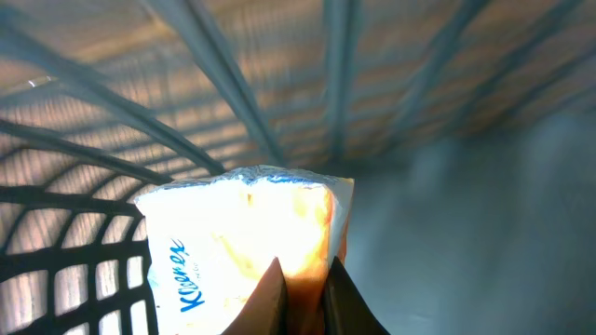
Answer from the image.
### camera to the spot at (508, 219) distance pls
207 millimeters

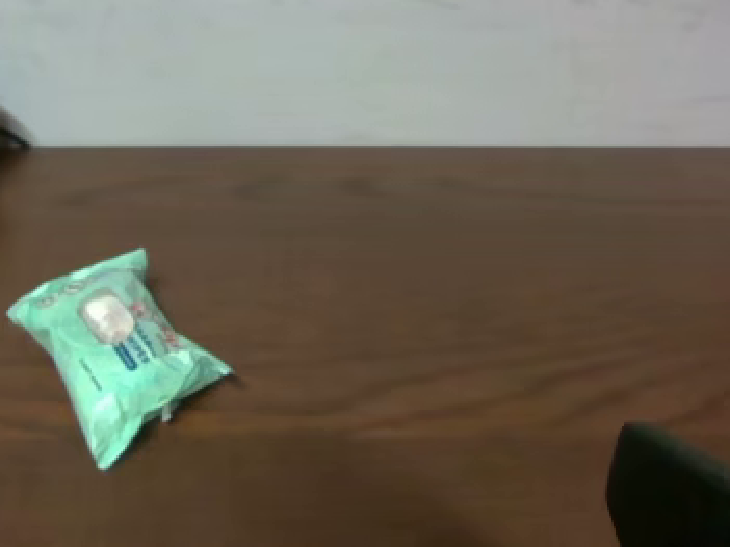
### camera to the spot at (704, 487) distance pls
84 millimeters

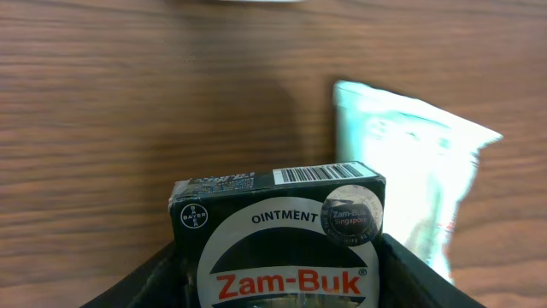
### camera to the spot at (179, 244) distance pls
74 millimeters

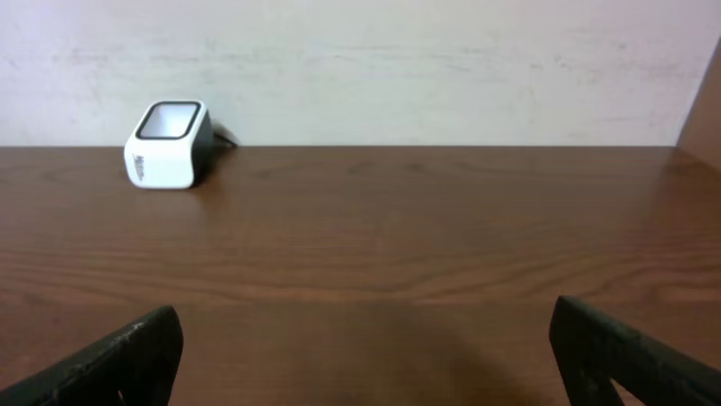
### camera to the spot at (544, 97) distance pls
577 millimeters

